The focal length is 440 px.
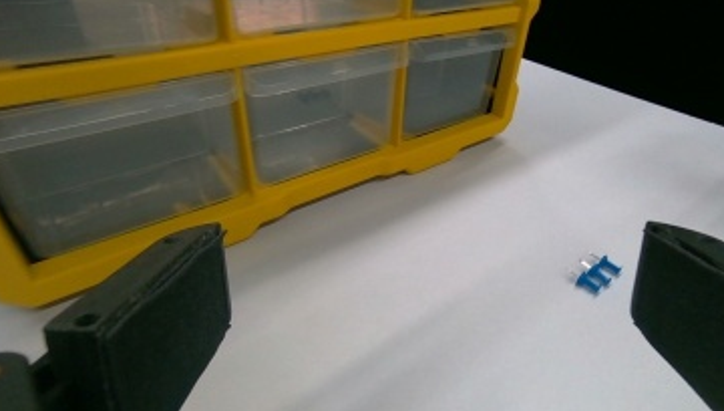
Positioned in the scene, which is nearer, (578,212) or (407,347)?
(407,347)

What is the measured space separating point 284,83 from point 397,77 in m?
0.095

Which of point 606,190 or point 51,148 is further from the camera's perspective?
point 606,190

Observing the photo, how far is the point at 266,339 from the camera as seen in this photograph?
224 mm

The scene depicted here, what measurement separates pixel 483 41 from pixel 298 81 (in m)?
0.164

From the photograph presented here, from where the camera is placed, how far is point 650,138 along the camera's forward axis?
0.430m

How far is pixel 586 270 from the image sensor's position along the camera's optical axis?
0.265 metres

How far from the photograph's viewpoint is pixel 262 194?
287 millimetres

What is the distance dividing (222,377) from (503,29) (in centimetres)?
32.1

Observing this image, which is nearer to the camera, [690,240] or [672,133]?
[690,240]

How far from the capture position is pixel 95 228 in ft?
0.789

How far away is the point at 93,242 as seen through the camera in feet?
0.796

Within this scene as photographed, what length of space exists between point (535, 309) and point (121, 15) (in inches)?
10.11

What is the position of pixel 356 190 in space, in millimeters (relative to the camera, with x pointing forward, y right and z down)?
(338, -3, -11)

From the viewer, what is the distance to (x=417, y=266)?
27.1 cm

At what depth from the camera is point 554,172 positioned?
371mm

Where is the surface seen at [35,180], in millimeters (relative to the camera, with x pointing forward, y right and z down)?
(212, -153, -12)

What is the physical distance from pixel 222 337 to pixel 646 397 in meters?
0.208

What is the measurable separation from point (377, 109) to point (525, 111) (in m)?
0.231

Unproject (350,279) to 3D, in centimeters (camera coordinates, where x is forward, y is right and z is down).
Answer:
(26.1, -0.6, 4.4)

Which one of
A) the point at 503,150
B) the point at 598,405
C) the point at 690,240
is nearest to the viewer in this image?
the point at 690,240

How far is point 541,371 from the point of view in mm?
211

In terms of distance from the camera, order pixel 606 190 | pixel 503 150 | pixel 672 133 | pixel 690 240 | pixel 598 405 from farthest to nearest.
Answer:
1. pixel 672 133
2. pixel 503 150
3. pixel 606 190
4. pixel 598 405
5. pixel 690 240
